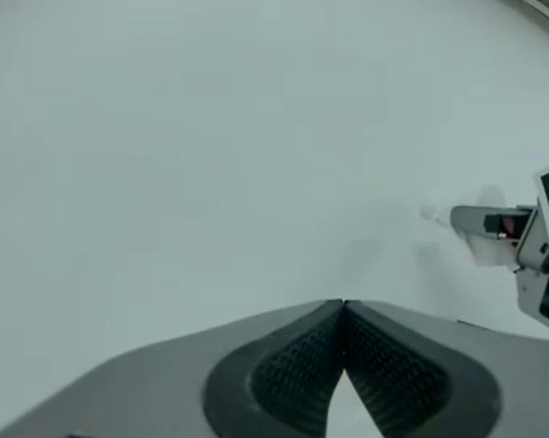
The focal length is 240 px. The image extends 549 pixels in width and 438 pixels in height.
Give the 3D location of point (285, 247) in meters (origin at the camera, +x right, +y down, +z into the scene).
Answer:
(0.015, 0.044, 0.380)

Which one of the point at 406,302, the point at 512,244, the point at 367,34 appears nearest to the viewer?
the point at 512,244

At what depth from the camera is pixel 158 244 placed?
1.241 feet

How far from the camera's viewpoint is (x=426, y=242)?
38.3cm

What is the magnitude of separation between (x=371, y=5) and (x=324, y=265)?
2.273 feet

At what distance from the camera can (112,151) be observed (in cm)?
39.9

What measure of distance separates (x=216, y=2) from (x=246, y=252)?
1.886ft

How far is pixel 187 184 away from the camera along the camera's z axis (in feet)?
1.289

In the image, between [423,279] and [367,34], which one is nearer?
[423,279]

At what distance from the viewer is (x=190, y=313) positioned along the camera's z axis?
363mm

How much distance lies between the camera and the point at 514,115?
439 millimetres

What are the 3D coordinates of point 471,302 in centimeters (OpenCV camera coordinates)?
(35.8, 17.7, 36.5)

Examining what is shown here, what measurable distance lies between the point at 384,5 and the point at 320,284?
0.753 m

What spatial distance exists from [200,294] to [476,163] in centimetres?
59.7

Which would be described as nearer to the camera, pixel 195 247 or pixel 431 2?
pixel 195 247

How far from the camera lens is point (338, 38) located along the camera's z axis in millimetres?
453

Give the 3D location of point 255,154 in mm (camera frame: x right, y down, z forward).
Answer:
(-33, -105, 403)

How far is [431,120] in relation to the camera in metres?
0.425

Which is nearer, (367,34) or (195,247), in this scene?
(195,247)

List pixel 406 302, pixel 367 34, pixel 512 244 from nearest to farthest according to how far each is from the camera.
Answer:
pixel 512 244
pixel 406 302
pixel 367 34

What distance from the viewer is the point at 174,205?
0.387 m

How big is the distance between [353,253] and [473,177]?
1.073 feet

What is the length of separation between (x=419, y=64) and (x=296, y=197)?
0.469 m
